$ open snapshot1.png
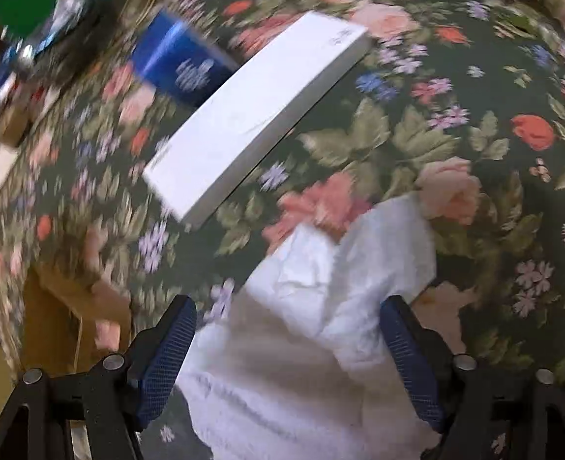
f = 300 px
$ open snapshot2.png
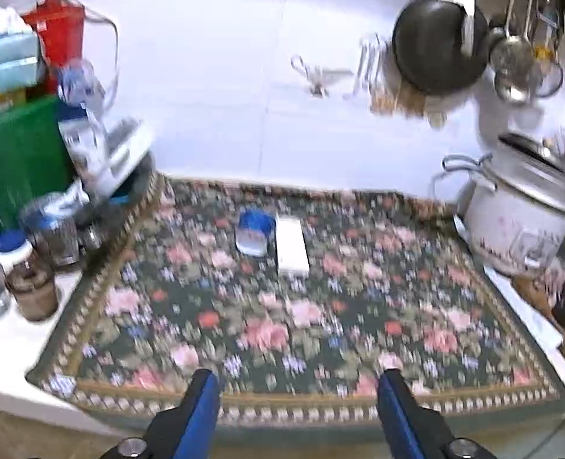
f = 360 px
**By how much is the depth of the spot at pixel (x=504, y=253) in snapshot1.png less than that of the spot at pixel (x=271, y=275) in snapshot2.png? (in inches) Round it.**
19 in

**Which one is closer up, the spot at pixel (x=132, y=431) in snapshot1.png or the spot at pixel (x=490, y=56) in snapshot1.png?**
the spot at pixel (x=132, y=431) in snapshot1.png

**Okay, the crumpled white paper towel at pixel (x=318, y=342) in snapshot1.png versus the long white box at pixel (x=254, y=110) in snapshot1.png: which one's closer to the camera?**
the crumpled white paper towel

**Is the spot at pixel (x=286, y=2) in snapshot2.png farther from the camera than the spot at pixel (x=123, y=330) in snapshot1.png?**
yes

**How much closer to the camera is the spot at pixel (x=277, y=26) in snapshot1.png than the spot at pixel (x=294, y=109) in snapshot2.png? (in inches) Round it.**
22 in

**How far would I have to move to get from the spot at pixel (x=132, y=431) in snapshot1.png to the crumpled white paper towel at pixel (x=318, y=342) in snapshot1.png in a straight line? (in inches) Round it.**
3 in

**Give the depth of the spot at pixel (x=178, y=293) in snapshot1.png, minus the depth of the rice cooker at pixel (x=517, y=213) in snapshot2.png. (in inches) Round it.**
-19 in

